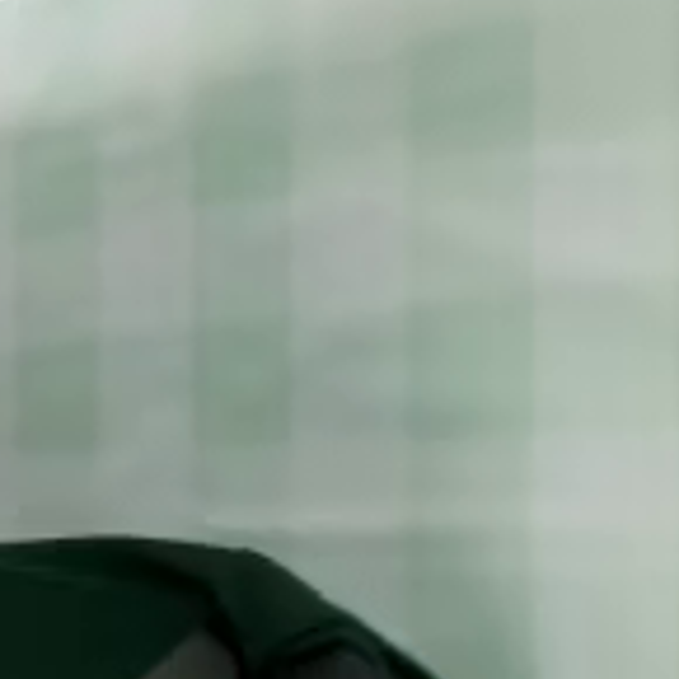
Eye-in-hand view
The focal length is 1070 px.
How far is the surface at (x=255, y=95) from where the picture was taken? 0.369 m or so.
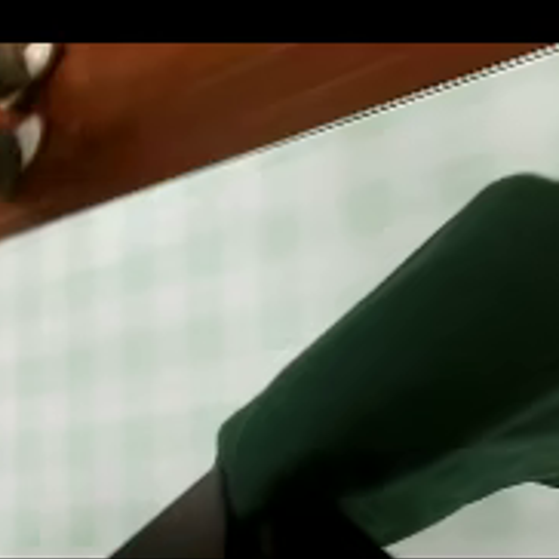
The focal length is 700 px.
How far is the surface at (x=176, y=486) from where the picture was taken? 0.613 m or so.
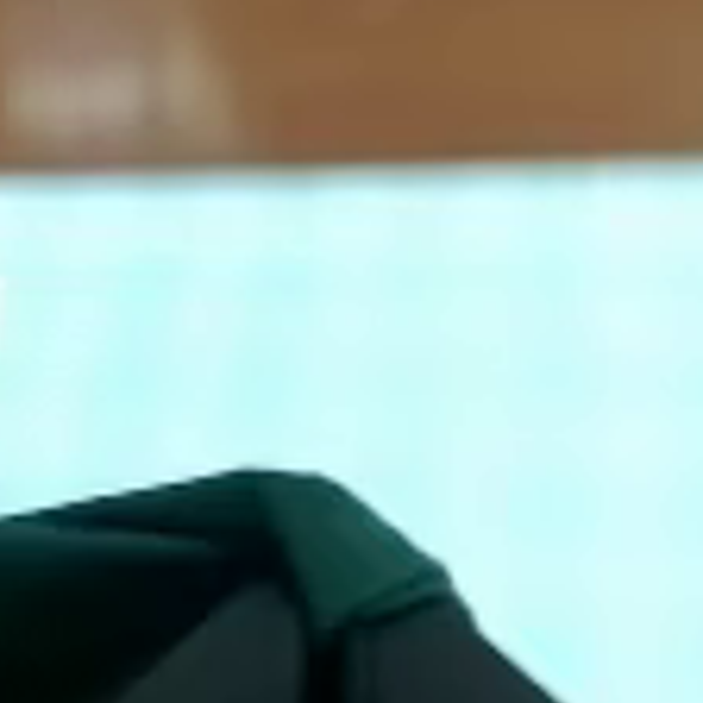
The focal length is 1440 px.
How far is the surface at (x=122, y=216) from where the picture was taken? 0.849 m or so.
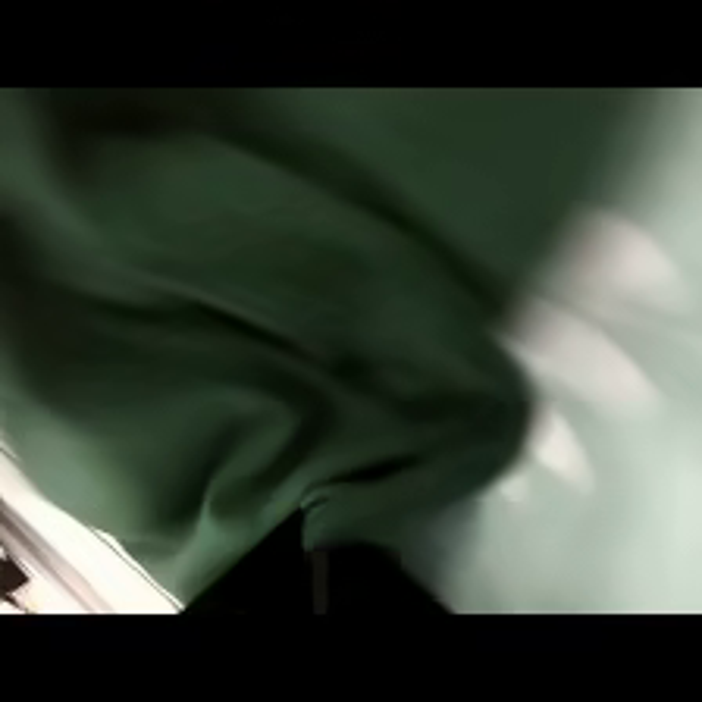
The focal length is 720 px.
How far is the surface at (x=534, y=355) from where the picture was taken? 0.146 m or so.
